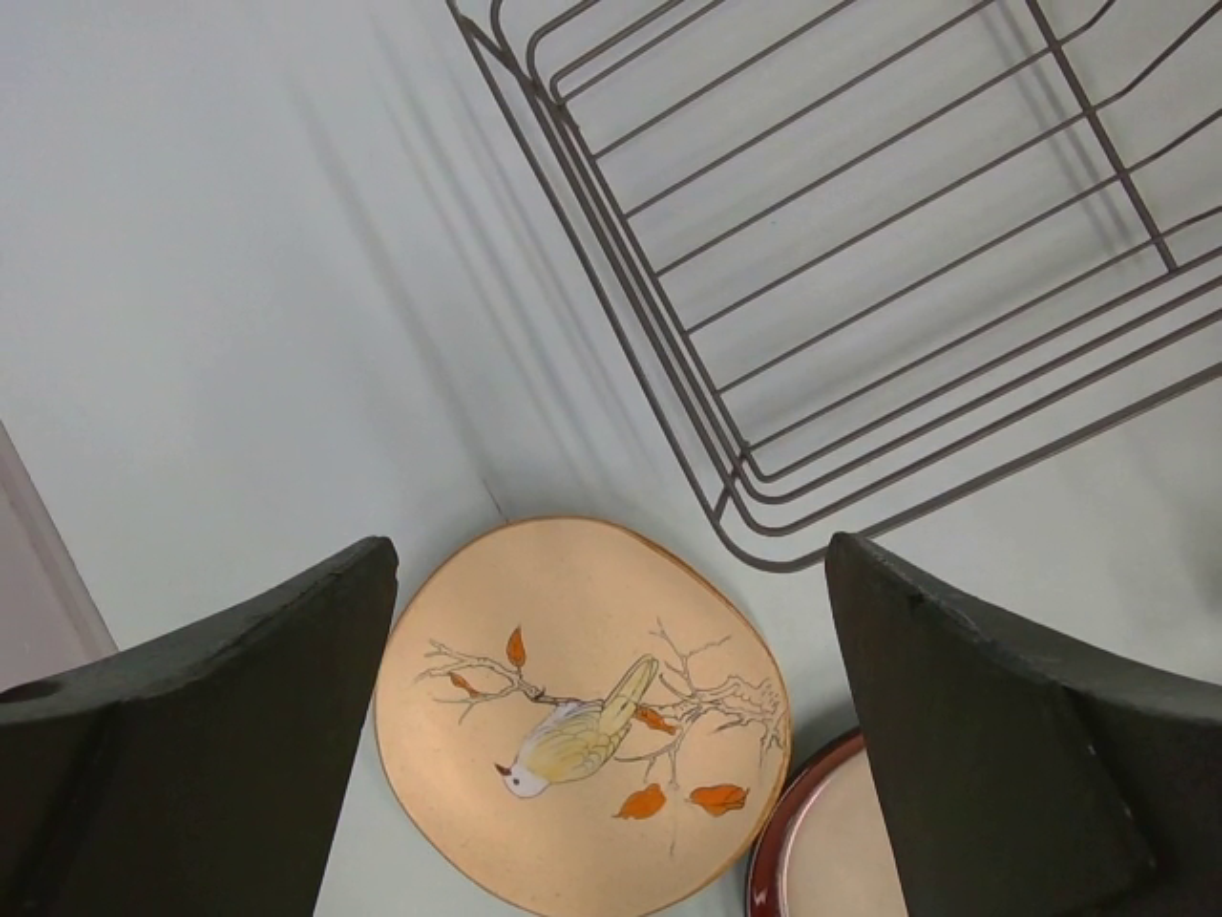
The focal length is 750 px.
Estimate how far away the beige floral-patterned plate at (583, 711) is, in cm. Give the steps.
Real size ≈ 20.2 cm
Opposite edges: (433, 576), (725, 868)
Apparent size = √((725 − 433)² + (868 − 576)²) = 413 px
Depth = focal length × real size ÷ apparent size = 750 × 20.2 ÷ 413 = 36.7 cm
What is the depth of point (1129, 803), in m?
0.061
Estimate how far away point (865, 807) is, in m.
0.361
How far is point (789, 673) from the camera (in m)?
0.368
